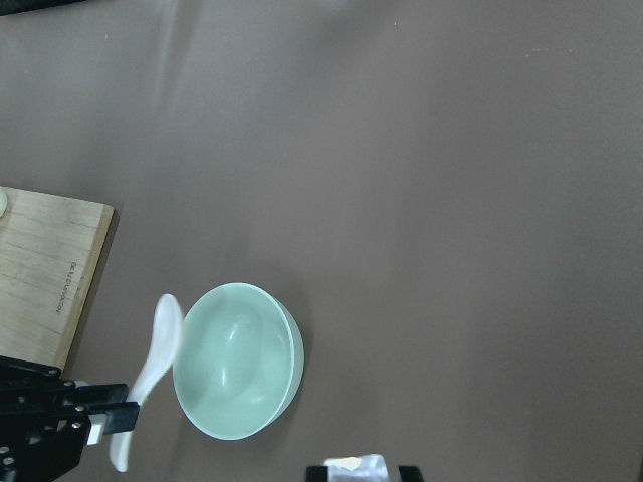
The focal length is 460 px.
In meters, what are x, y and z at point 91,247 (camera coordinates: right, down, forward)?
(-0.300, 0.010, 0.603)

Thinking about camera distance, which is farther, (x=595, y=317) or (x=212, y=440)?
(x=212, y=440)

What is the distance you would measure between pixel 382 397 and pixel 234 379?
0.501 ft

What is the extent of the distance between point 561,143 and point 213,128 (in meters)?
0.387

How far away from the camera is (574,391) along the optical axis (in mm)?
333

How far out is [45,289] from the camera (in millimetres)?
626

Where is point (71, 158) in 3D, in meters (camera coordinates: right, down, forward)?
(-0.380, -0.123, 0.703)

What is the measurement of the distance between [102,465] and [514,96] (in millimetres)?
576

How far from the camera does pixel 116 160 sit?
2.134 feet

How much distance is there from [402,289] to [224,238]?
0.217 m

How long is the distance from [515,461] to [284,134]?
379mm

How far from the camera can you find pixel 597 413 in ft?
1.060

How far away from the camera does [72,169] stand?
695 mm

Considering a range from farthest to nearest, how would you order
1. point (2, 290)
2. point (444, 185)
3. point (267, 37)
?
point (2, 290) → point (267, 37) → point (444, 185)

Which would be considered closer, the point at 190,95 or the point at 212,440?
the point at 212,440

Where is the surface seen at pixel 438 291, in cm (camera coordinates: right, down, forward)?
(9.8, 4.4, 39.5)

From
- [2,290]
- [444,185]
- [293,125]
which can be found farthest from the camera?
[2,290]

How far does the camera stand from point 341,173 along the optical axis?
18.48 inches

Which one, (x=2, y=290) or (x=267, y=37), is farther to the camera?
(x=2, y=290)

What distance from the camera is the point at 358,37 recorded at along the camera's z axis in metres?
0.500

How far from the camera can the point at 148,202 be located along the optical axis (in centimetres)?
59.7

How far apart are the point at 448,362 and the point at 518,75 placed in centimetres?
25.5

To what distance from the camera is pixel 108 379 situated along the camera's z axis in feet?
1.815
